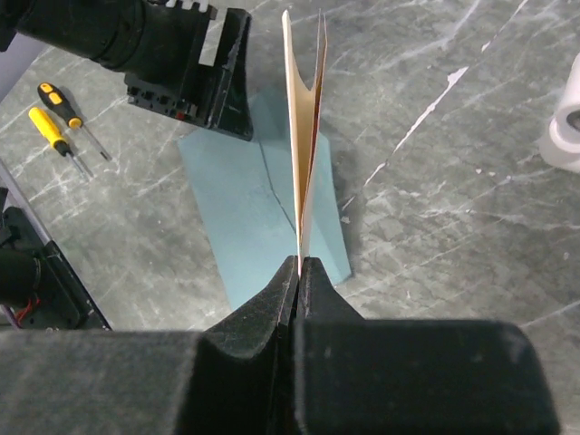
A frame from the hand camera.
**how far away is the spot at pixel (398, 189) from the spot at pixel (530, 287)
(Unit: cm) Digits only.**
13.2

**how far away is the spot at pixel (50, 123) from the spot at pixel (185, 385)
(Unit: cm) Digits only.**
59.3

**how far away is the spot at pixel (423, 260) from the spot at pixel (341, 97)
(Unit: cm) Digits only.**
17.8

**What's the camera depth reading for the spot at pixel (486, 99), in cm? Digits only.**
33.1

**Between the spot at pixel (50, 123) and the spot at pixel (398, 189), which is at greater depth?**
spot at pixel (50, 123)

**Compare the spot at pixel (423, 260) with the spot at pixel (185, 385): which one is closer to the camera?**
spot at pixel (185, 385)

